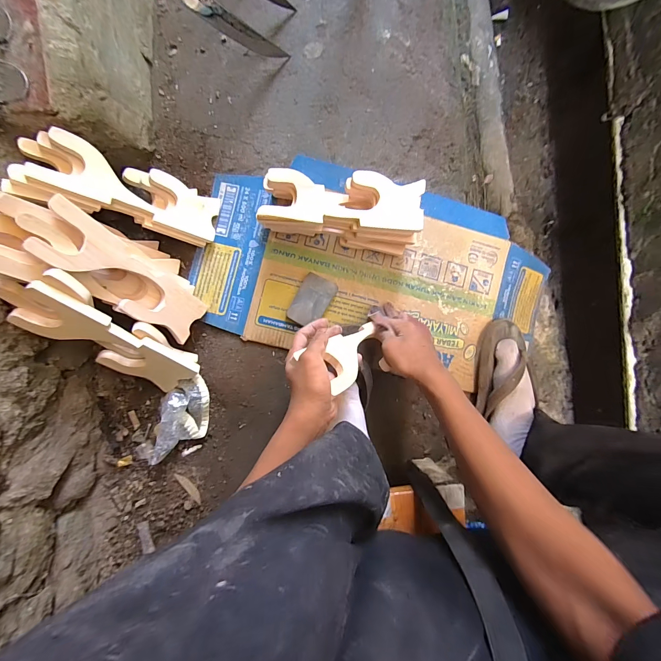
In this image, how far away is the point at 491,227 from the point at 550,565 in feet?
1.559

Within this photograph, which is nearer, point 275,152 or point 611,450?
point 611,450

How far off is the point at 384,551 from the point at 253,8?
79.4 centimetres

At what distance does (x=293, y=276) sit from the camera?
0.510m

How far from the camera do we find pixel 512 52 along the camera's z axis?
71.7 centimetres

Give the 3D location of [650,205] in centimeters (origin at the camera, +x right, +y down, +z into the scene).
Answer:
(51.9, -20.4, 52.7)

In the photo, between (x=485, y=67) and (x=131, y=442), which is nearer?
(x=131, y=442)

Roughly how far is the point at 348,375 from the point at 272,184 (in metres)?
0.287

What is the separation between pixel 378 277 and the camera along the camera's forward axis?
529 mm

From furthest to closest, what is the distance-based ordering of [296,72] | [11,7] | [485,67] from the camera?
[485,67] > [296,72] > [11,7]

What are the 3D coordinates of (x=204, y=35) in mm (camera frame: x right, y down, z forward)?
(-214, -500, 514)

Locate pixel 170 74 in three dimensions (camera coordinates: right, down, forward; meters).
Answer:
(-0.269, -0.428, 0.507)

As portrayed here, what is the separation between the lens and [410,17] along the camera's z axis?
53.6 cm

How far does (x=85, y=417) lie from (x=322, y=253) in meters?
0.437

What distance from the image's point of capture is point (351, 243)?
0.499 meters

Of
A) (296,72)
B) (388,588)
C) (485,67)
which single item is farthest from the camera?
(485,67)

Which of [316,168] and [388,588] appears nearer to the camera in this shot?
[388,588]

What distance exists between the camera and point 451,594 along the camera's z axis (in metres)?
0.296

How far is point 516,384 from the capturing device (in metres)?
0.504

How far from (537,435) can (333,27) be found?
0.718m

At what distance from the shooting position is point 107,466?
1.646 feet

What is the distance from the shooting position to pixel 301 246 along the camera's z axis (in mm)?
513

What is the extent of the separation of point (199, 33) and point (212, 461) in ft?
2.329
